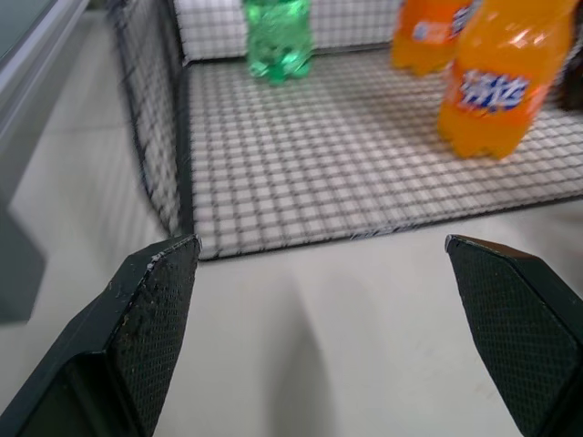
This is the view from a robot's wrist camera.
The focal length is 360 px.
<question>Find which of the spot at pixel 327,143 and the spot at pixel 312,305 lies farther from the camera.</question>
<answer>the spot at pixel 327,143</answer>
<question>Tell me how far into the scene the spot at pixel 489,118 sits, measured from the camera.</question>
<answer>approx. 23 cm</answer>
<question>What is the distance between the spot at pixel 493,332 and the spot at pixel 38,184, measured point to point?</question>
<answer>approx. 28 cm</answer>
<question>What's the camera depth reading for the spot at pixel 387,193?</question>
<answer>approx. 24 cm</answer>
